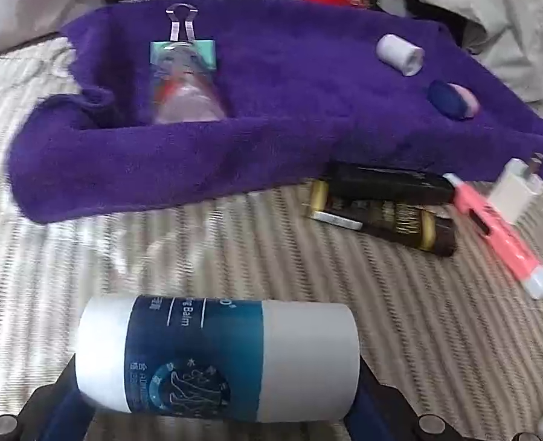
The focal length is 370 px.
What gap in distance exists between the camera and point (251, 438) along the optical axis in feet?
0.333

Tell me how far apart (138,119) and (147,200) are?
2.64 inches

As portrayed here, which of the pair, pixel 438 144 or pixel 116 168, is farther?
pixel 438 144

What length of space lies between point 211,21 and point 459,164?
0.723ft

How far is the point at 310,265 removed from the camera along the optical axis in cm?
15.1

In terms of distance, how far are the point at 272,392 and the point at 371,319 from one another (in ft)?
0.219

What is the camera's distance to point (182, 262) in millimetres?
142

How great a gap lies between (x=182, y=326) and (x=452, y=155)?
0.566ft

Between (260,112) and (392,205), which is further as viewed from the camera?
(260,112)

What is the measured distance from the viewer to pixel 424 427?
71mm

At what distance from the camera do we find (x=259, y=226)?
0.160 metres

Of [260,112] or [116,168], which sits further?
[260,112]

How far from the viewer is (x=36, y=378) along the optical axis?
0.100m

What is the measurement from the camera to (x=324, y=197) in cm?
16.5

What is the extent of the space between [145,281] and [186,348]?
2.31 inches

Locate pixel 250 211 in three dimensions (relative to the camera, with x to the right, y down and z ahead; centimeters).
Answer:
(-0.9, -0.4, 16.5)

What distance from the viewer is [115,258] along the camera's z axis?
0.454ft

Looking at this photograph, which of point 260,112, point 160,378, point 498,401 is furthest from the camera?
point 260,112

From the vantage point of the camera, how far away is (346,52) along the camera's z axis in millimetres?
301

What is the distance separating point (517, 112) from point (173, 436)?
326 mm

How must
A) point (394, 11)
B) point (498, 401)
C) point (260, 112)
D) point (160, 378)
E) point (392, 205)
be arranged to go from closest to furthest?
point (160, 378)
point (498, 401)
point (392, 205)
point (260, 112)
point (394, 11)

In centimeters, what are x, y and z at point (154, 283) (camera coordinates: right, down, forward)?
(-4.4, 2.4, 13.4)

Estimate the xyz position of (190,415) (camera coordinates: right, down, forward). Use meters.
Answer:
(-0.020, 0.050, 0.084)
